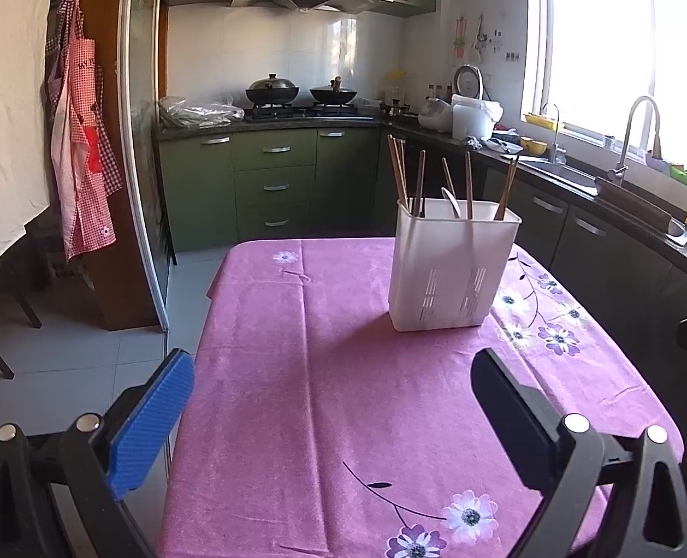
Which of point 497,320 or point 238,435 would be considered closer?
point 238,435

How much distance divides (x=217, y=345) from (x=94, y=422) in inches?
13.08

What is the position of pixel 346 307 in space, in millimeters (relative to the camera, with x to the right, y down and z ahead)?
(4, 40, 464)

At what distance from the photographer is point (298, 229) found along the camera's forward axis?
2.058 metres

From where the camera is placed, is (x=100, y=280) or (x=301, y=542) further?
(x=100, y=280)

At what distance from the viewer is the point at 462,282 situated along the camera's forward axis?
0.388m

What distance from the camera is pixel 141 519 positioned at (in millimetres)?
658

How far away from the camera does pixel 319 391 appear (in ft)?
1.117

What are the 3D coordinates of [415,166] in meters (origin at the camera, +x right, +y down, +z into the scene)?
(0.376, -0.578, 1.648)

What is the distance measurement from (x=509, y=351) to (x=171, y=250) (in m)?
1.934

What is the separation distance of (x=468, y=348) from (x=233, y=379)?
28.5 cm

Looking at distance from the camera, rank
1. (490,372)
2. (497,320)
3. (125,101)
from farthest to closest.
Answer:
(125,101) > (497,320) > (490,372)

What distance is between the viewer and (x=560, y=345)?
0.401m

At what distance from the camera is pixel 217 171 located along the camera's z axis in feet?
5.462

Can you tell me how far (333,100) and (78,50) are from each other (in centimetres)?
152.8

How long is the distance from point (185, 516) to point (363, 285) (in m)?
0.396

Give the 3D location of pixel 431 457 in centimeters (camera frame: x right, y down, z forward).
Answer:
(8.2, 16.7, 27.4)

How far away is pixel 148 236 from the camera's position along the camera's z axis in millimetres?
1253

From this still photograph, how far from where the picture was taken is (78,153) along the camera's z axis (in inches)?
31.70

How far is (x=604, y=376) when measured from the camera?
344 mm

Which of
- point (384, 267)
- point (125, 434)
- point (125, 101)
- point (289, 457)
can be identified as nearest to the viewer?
point (125, 434)

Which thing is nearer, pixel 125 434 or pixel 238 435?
pixel 125 434

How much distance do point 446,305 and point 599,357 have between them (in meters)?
0.261
